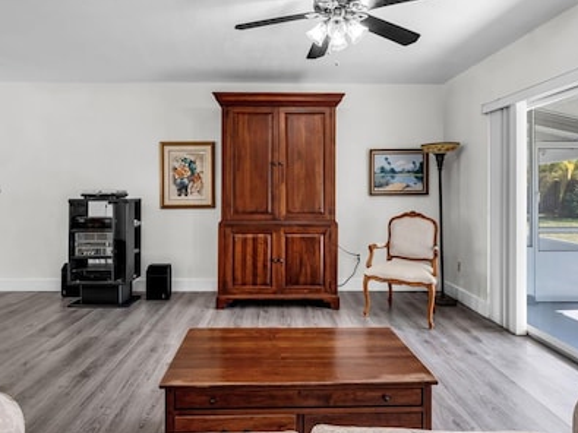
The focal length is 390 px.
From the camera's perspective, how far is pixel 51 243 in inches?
190

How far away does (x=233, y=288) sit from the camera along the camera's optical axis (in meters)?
4.29

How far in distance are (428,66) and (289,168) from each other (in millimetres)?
1858

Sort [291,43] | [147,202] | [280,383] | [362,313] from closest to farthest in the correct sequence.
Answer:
1. [280,383]
2. [291,43]
3. [362,313]
4. [147,202]

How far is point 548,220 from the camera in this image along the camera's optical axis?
3.72m

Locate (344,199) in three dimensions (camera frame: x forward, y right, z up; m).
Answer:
(4.93, 0.69, 0.22)

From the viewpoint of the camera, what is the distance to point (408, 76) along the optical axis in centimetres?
454

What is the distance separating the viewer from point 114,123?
477 cm

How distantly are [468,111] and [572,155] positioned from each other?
4.11 ft

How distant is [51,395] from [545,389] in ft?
10.1

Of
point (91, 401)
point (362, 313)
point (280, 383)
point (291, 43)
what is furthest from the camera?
point (362, 313)

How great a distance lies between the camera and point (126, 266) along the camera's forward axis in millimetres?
4445

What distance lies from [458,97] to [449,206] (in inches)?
50.8

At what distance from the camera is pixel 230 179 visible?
167 inches

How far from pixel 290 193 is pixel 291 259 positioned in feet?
2.35

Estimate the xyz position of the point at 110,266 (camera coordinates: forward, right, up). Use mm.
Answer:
(4355, -1983, -549)

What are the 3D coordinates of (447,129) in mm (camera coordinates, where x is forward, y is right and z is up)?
(4822, 1950, 1087)

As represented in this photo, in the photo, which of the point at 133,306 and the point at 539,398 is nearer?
the point at 539,398

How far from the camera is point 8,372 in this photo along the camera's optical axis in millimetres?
2751

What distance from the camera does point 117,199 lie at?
4.44 m

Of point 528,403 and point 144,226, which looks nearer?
point 528,403

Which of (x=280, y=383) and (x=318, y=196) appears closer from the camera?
(x=280, y=383)

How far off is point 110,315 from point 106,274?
54 cm
